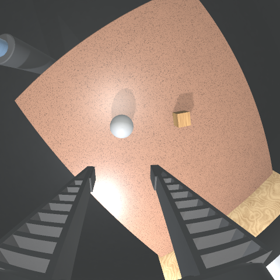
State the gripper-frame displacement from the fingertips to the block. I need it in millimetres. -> right 150, up 6 and forward 272
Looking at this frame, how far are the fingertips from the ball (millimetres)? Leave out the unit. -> 242
